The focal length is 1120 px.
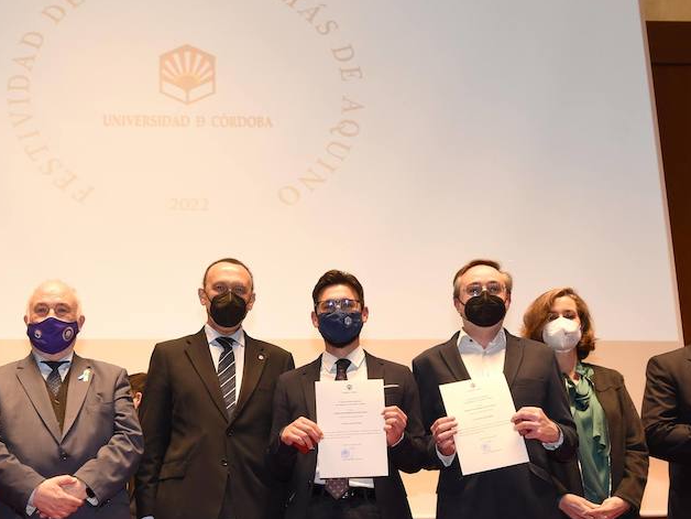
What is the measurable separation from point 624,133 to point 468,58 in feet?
2.80

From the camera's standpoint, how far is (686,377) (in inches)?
140

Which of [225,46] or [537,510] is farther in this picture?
[225,46]

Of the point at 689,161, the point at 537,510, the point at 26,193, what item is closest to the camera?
the point at 537,510

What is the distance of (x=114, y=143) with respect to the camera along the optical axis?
5.32 m

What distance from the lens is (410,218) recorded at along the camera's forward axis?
537 centimetres

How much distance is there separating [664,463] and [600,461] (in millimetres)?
2091

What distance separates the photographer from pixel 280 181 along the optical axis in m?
5.35

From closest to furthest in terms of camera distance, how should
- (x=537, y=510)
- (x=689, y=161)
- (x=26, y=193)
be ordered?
(x=537, y=510) → (x=26, y=193) → (x=689, y=161)

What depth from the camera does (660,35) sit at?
22.8 feet

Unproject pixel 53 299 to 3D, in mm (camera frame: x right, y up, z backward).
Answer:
(-863, -117, -3275)

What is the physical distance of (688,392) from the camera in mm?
3531

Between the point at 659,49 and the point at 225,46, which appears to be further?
the point at 659,49

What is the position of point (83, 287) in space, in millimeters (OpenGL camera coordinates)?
(-1202, -127, -5084)

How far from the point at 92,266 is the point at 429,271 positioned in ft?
5.15

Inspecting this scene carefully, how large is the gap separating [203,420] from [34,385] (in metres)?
0.51

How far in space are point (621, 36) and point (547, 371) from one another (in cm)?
296

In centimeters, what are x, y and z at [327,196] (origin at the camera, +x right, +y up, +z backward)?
(-9, 29, -535)

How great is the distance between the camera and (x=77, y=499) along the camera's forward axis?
301cm

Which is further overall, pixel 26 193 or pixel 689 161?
pixel 689 161

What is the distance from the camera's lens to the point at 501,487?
10.4ft

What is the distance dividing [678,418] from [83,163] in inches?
119

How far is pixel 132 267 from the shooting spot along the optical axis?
5131 millimetres
